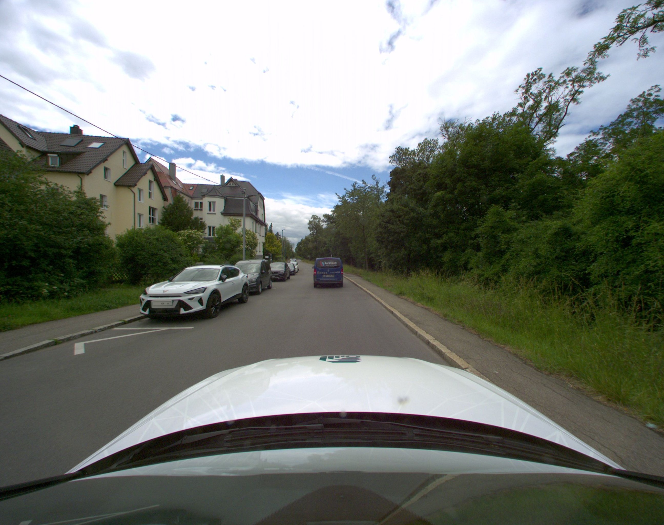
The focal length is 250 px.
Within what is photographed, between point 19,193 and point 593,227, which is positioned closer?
point 593,227

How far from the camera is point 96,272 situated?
33.6 ft

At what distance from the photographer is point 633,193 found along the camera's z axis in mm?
4899

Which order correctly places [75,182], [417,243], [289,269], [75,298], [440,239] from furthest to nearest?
[289,269] → [417,243] → [440,239] → [75,182] → [75,298]

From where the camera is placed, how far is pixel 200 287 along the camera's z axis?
6739mm

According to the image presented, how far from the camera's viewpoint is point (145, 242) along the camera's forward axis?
12.8 meters

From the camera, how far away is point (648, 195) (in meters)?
4.64

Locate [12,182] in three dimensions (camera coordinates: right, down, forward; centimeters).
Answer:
(-905, -215, 694)

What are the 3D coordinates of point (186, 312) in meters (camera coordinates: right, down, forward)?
(-3.64, 1.24, 6.02)

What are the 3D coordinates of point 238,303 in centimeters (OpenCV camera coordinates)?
(-308, 131, 777)

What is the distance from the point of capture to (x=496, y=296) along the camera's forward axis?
6.69 m

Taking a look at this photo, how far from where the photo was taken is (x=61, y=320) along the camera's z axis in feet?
16.3

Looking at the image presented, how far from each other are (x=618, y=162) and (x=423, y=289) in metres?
6.64

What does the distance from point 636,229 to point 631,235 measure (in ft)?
0.74

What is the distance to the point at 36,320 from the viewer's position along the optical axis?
15.4 ft

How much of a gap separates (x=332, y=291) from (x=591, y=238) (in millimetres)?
8759

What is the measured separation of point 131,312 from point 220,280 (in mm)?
2298

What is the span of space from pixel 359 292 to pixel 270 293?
13.0ft

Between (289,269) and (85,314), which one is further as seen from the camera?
(289,269)

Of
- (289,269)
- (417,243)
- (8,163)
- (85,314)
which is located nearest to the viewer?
(85,314)

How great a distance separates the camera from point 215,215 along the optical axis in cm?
4008

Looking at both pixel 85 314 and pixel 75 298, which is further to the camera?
pixel 75 298

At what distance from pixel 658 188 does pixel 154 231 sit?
58.7 feet
